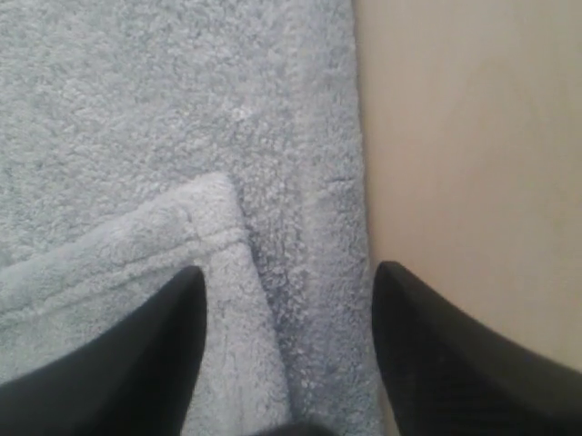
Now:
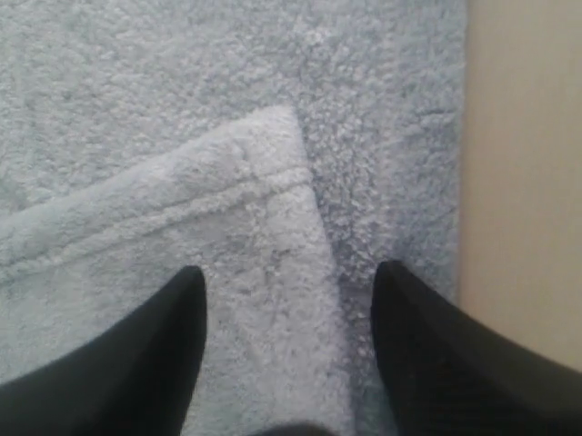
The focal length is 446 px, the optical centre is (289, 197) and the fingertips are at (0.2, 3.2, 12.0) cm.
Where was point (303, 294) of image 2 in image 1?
[243, 339]
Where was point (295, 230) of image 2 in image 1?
[232, 283]
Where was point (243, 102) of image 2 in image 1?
[187, 168]
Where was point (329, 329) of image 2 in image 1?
[266, 368]
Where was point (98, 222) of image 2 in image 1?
[71, 278]
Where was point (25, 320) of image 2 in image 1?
[18, 363]
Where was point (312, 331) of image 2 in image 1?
[252, 371]
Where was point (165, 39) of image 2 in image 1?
[116, 115]
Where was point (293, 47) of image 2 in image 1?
[223, 122]
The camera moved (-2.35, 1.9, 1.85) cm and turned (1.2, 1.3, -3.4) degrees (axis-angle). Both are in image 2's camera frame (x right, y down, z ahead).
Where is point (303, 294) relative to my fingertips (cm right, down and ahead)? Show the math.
In image 1: (243, 339)
Lens distortion: small
With the camera's turn undone = (243, 339) rotated by (-1.2, -1.3, 3.4) degrees = (224, 346)
Disparity in x = 224 - 303 = -79 px
Pixels from centre = 224 - 289 = -65 px
Depth = (focal length * move right - pixels from centre * move ahead) / disparity = (446 * (-2.35) - (-65) * 1.85) / (-79) = (-1048.1 - (-120.25)) / (-79) = -927.85 / (-79) = 11.7 cm
Right of the camera = (x - centre x) * depth / focal length = (303 - 289) * 11.7 / 446 = 0.4 cm
Down from the camera = (y - centre y) * depth / focal length = (294 - 197) * 11.7 / 446 = 2.5 cm
Offset = (right, down, depth) - fingertips = (0.4, 2.5, 11.7) - (0.2, 3.2, 12.0) = (0.2, -0.7, -0.3) cm
Would the fingertips close on that exact spot? yes
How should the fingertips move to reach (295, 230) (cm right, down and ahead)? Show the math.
In image 1: (232, 283)
Lens distortion: small
With the camera's turn undone = (232, 283) rotated by (-1.2, -1.3, 3.4) degrees = (216, 289)
Disparity in x = 216 - 295 = -79 px
Pixels from centre = 216 - 289 = -73 px
Depth = (focal length * move right - pixels from centre * move ahead) / disparity = (446 * (-2.35) - (-73) * 1.85) / (-79) = (-1048.1 - (-135.05)) / (-79) = -913.05 / (-79) = 11.6 cm
Right of the camera = (x - centre x) * depth / focal length = (295 - 289) * 11.6 / 446 = 0.2 cm
Down from the camera = (y - centre y) * depth / focal length = (230 - 197) * 11.6 / 446 = 0.9 cm
Offset = (right, down, depth) - fingertips = (0.2, 0.9, 11.6) - (0.2, 3.2, 12.0) = (0.0, -2.3, -0.4) cm
Would the fingertips close on that exact spot? no
